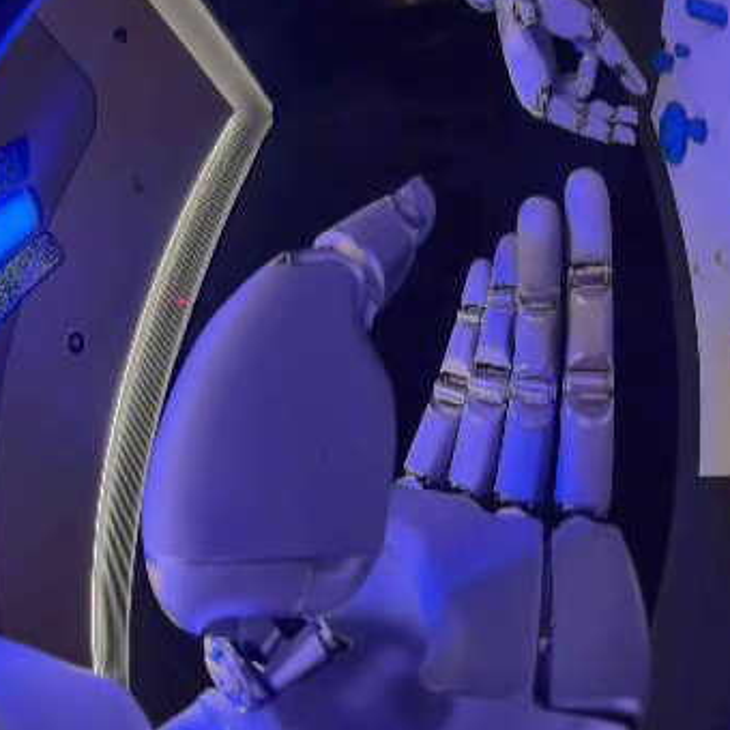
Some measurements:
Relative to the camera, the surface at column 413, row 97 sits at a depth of 93.6 centimetres.
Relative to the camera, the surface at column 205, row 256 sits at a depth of 126.5 centimetres.
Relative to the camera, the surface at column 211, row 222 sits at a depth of 129.2 centimetres.
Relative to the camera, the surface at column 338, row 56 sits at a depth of 118.9 centimetres.
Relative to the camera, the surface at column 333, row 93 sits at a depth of 119.9 centimetres.
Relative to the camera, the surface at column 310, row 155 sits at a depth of 114.1 centimetres.
